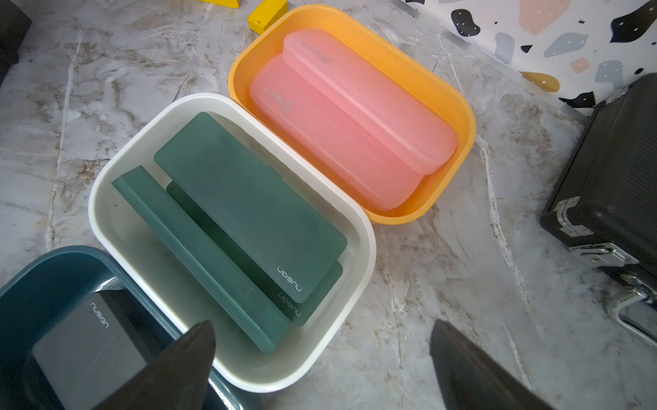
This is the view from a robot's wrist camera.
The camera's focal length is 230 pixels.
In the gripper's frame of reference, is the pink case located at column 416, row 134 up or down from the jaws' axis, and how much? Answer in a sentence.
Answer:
It's 4.4 cm up.
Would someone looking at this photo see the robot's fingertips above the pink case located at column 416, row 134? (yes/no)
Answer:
No.
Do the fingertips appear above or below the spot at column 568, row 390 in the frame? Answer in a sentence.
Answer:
The fingertips appear above the spot at column 568, row 390 in the frame.
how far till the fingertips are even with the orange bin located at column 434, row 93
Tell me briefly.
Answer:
Estimated 21.3 cm.
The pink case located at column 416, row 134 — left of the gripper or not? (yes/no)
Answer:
No.
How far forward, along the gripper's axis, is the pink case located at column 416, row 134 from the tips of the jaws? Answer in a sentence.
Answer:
That'd be 16.5 cm.
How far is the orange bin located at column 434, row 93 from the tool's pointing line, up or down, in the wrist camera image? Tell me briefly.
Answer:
Looks like 7.6 cm up.
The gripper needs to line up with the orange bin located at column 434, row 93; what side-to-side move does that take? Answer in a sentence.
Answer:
That's 11.9 cm right.
